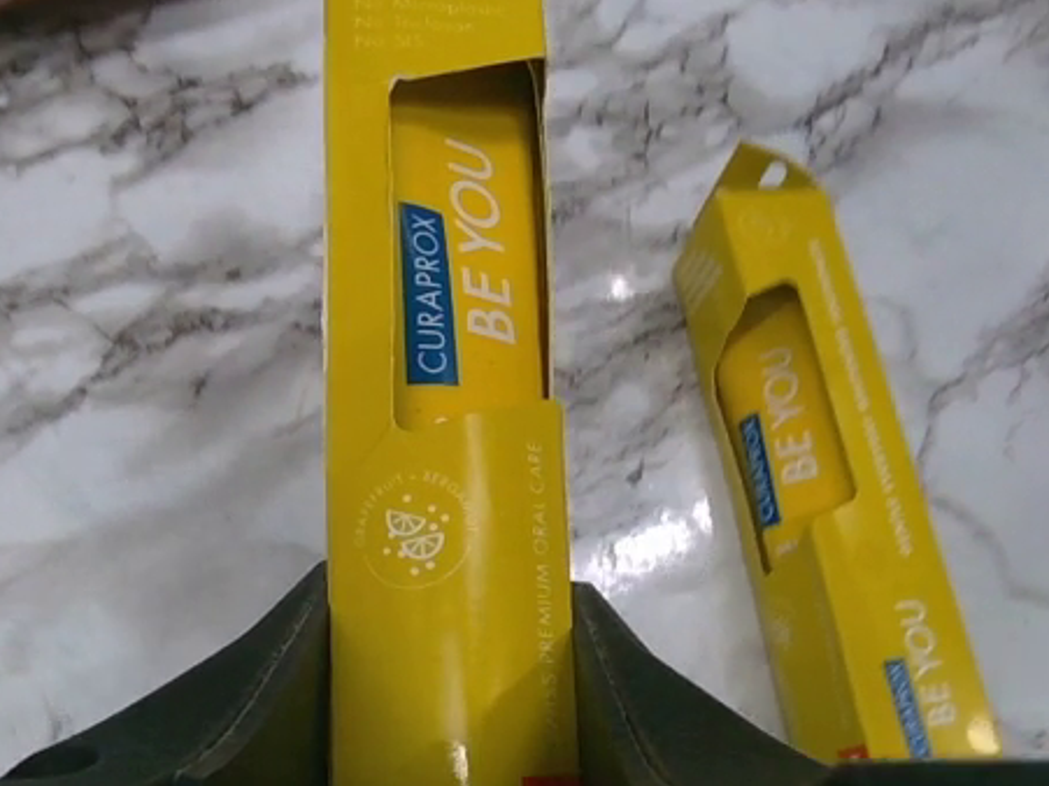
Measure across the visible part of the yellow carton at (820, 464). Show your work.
Physical size: about 4.4 cm
Edges: (732, 492), (904, 439)
Apparent size = sqrt((904 - 732)^2 + (492 - 439)^2) = 180 px
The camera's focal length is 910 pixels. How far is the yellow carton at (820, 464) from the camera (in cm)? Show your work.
Distance = focal length * physical size / apparent size = 910 * 4.4 / 180 = 22.2 cm
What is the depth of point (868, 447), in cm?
22.4
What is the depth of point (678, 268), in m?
0.27
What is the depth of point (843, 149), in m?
0.31
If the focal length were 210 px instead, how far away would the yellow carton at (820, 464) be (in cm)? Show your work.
Distance = focal length * physical size / apparent size = 210 * 4.4 / 180 = 5.1 cm
